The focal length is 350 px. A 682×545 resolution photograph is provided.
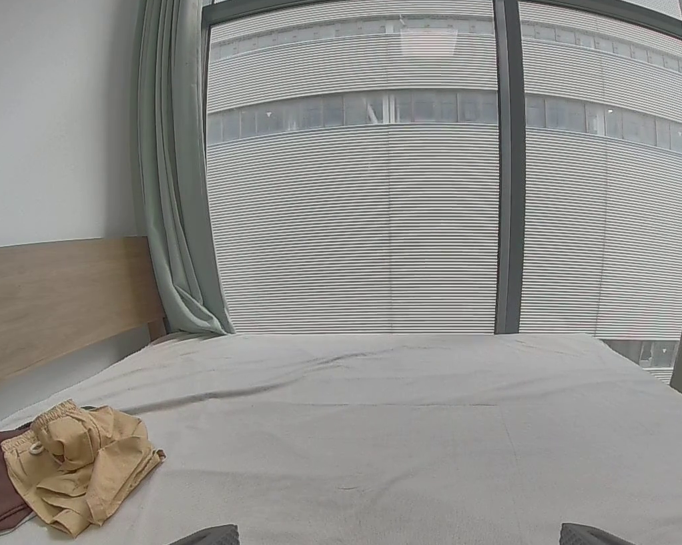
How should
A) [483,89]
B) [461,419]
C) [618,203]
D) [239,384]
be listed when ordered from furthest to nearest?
[483,89]
[618,203]
[239,384]
[461,419]

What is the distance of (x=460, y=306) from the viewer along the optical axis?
1.494 meters

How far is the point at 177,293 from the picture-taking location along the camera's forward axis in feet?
4.934

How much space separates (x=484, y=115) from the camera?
4.771 ft

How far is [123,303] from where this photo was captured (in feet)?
4.561

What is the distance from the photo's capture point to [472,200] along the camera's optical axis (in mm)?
1477

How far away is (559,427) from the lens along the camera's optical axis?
0.564 meters

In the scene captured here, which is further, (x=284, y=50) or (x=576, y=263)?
(x=284, y=50)

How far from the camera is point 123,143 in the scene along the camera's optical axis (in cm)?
152.0

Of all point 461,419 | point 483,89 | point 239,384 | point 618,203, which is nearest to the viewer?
point 461,419

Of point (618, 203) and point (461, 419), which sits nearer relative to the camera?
point (461, 419)

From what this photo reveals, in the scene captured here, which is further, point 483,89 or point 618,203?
point 483,89

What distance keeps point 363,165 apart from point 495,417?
3.933 ft

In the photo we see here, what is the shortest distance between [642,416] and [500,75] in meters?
1.460

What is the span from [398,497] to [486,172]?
4.638ft

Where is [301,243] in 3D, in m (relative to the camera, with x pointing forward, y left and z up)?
(1.576, 0.177, 0.132)

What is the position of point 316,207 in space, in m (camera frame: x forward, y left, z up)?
(1.562, 0.109, 0.285)

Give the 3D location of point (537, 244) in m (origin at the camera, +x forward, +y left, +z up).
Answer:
(1.337, -0.819, 0.149)

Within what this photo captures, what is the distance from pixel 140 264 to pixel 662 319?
8.071 ft

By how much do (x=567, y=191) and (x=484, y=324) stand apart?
70.2 centimetres

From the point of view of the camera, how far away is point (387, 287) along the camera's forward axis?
1.533m

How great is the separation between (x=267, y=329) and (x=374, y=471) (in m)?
1.181

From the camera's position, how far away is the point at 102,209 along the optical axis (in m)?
1.396
